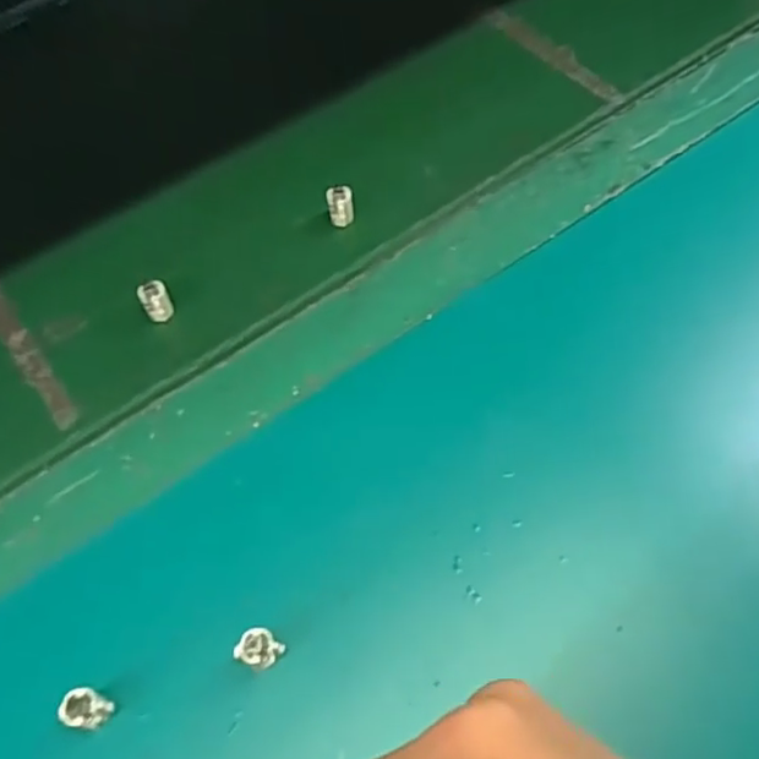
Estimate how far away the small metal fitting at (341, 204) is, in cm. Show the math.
Endpoints: (338, 185), (342, 228)
Physical size ≈ 2.7 cm
Size in pixels = √((342 − 338)² + (228 − 185)²) = 43 px
Focal length ≈ 760 px
Distance from the camera = focal length × physical size / size in pixels = 760 × 2.7 / 43 = 47.7 cm
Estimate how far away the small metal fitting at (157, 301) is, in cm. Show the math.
Endpoints: (147, 281), (165, 323)
Physical size ≈ 2.6 cm
Size in pixels = √((165 − 147)² + (323 − 281)²) = 46 px
Distance from the camera = focal length × physical size / size in pixels = 760 × 2.6 / 46 = 43.0 cm
